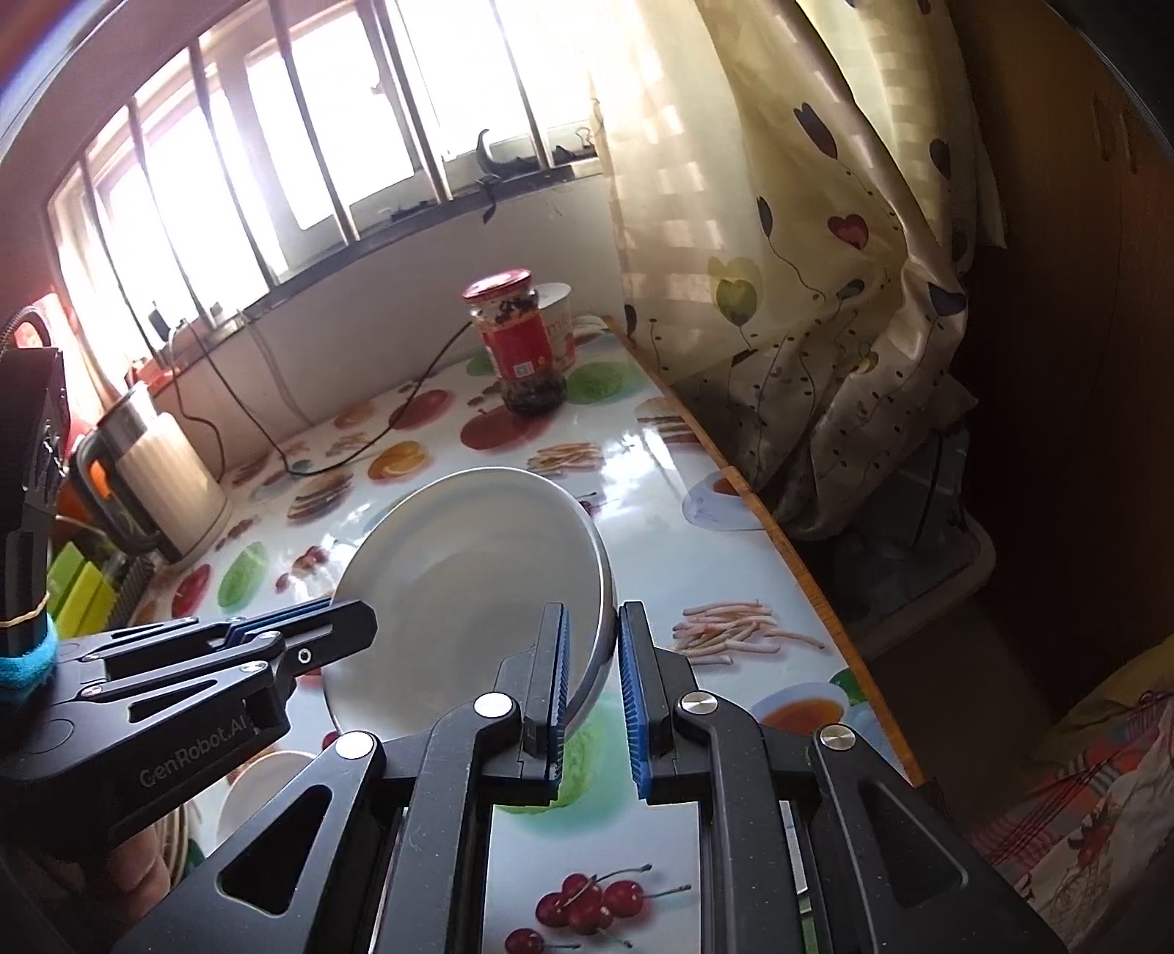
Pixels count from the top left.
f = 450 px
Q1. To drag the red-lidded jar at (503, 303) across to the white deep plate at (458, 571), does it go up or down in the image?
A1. down

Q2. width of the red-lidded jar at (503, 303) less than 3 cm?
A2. nope

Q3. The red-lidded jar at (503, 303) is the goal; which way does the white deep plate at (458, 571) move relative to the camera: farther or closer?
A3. farther

